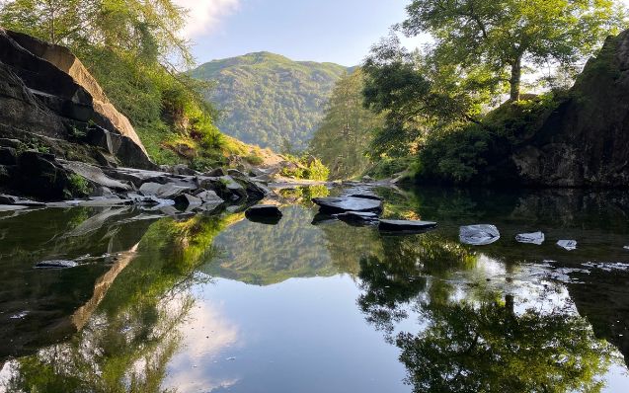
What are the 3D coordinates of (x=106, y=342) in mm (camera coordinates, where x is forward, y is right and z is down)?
(2261, -1183, 827)

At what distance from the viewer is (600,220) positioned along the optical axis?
25.9 feet

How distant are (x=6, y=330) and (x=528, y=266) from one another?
4.56 metres

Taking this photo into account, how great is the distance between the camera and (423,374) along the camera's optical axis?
6.68 ft

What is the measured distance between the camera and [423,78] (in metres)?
21.2

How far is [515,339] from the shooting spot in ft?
8.00

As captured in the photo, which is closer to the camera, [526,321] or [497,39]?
[526,321]

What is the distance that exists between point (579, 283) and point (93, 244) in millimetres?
5462

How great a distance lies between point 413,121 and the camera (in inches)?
886

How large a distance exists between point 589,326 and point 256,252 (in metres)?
3.86

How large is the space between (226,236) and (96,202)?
220 inches

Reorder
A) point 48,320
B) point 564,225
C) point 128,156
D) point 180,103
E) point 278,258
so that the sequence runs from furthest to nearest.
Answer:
point 180,103 → point 128,156 → point 564,225 → point 278,258 → point 48,320

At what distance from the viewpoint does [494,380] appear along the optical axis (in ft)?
6.39

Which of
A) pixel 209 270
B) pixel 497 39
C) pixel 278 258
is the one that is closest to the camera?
pixel 209 270

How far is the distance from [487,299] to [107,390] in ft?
8.88

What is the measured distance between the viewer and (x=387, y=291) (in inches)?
138

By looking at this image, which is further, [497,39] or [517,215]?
[497,39]

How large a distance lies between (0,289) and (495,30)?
23105mm

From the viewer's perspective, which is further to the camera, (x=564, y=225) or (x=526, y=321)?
(x=564, y=225)

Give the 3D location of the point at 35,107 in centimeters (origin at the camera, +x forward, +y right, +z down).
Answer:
(1206, -846, -271)

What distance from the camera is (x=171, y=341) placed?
231 cm

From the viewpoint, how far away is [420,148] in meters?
24.3

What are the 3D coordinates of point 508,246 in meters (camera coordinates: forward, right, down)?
(5.43, 2.64, 0.68)
